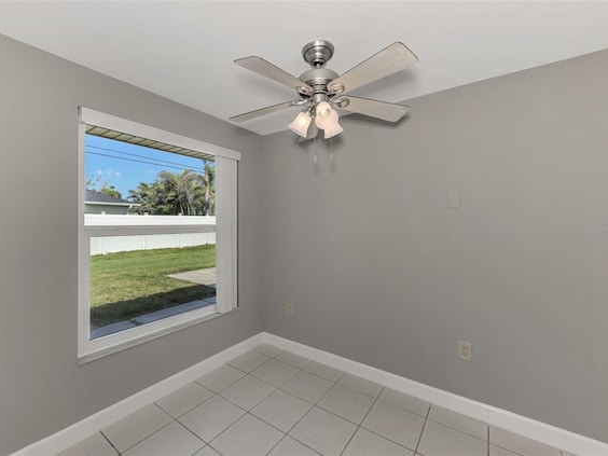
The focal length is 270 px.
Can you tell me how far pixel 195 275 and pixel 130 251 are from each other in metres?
0.67

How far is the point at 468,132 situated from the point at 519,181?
47cm

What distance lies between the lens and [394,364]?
2.29 m

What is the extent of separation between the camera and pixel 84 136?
1.70 metres

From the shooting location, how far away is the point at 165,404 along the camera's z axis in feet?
6.56

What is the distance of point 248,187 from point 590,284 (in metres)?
2.69

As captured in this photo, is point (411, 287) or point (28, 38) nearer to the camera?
point (28, 38)

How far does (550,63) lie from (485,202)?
88 cm

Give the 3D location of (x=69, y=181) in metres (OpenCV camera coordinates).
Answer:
(-1.45, -0.29, 1.61)

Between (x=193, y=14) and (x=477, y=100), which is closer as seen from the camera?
(x=193, y=14)

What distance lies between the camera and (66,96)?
5.21 feet

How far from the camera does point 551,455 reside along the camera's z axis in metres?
1.67

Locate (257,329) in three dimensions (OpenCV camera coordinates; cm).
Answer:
(-53, 112, 299)

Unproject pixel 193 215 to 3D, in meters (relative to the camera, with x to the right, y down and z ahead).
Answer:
(-1.03, -0.12, 2.48)

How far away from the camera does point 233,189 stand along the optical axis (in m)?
2.74

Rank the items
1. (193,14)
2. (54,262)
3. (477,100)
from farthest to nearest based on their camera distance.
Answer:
(477,100) → (54,262) → (193,14)

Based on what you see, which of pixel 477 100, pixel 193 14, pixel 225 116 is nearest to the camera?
pixel 193 14

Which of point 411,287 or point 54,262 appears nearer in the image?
point 54,262

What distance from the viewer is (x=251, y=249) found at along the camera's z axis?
2.94m

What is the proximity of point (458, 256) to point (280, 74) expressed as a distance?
1.71 meters

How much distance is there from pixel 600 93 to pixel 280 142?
7.61 feet

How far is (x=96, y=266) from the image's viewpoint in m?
1.82

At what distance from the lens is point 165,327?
2.22 metres
